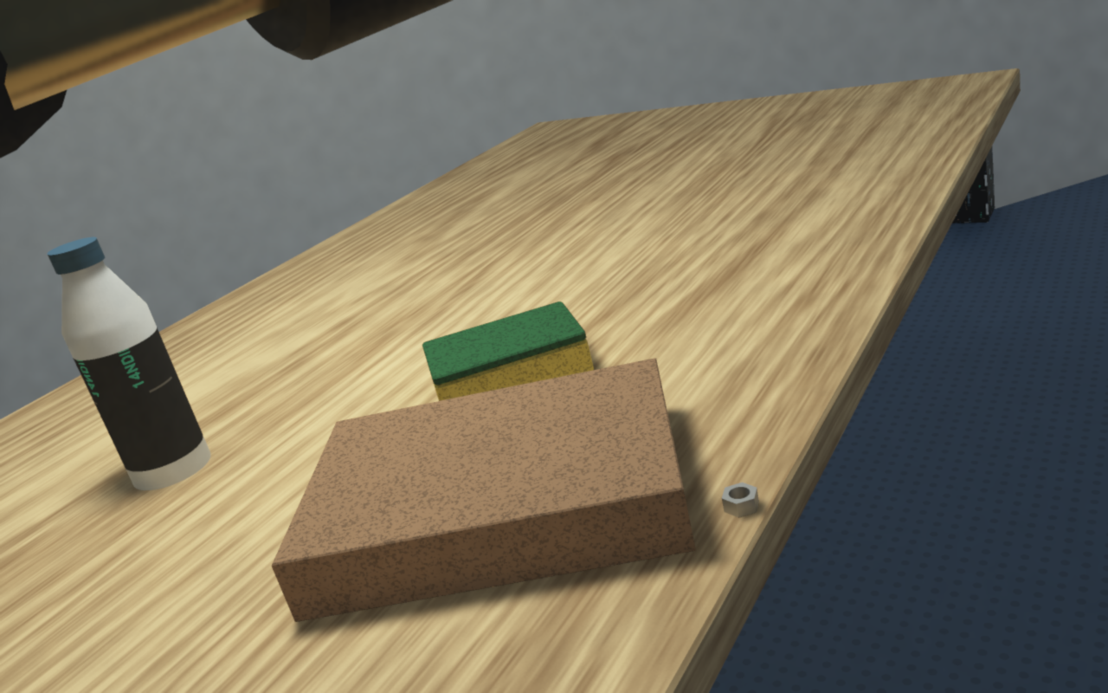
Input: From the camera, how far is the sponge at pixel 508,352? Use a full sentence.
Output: The range from the camera to the sponge at pixel 508,352 is 0.628 meters.
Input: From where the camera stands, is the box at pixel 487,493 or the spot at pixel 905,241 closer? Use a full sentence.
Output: Of the two, the box at pixel 487,493 and the spot at pixel 905,241, the one nearest the camera is the box at pixel 487,493.
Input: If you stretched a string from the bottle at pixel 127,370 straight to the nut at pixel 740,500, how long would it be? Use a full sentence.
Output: The estimated distance from the nut at pixel 740,500 to the bottle at pixel 127,370 is 0.393 meters.
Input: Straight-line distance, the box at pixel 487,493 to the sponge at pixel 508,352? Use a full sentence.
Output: The box at pixel 487,493 and the sponge at pixel 508,352 are 0.170 meters apart.
